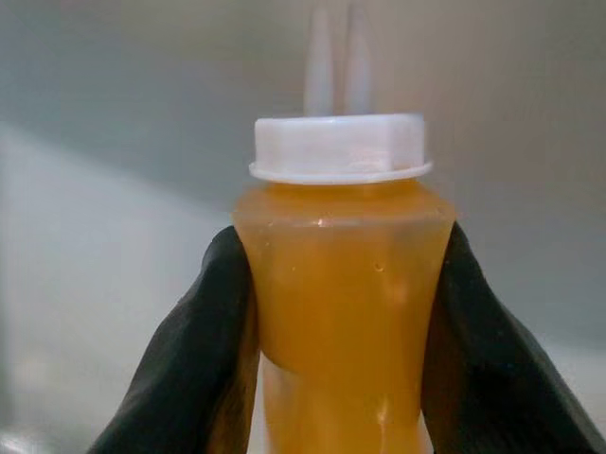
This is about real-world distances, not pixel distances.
pixel (x=302, y=376) ↔ pixel (x=388, y=335) distance = 0.018 m
pixel (x=260, y=312) to pixel (x=342, y=296) straight line = 0.016 m
measured depth of pixel (x=260, y=312) = 0.071 m
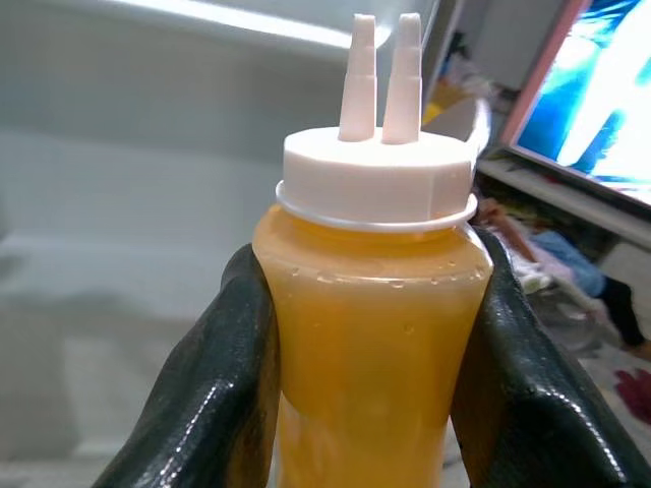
pixel (x=587, y=347) ↔ pixel (x=303, y=254) distance = 1.586 m
pixel (x=409, y=449) to pixel (x=404, y=200) straight line = 0.048 m
measured depth of pixel (x=104, y=155) = 0.288 m
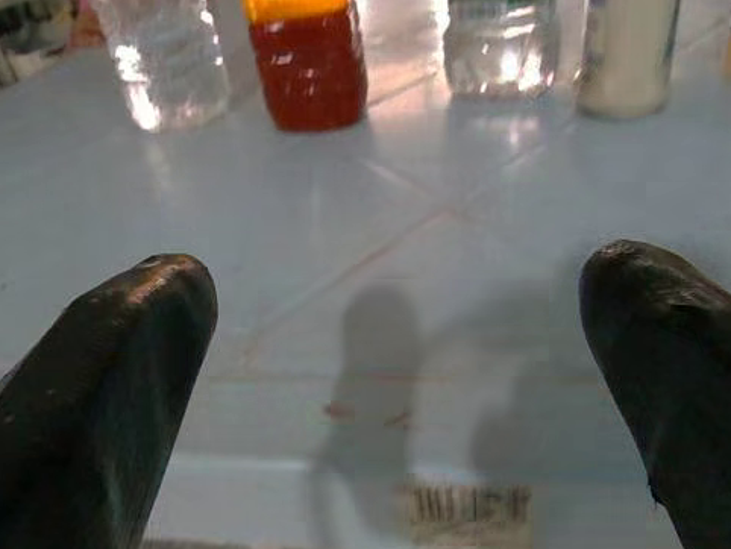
pixel (x=492, y=97) ↔ pixel (x=640, y=172) distance = 0.109 m
pixel (x=166, y=25) to pixel (x=294, y=176) straight line = 0.134 m
measured depth of pixel (x=492, y=97) = 0.332 m
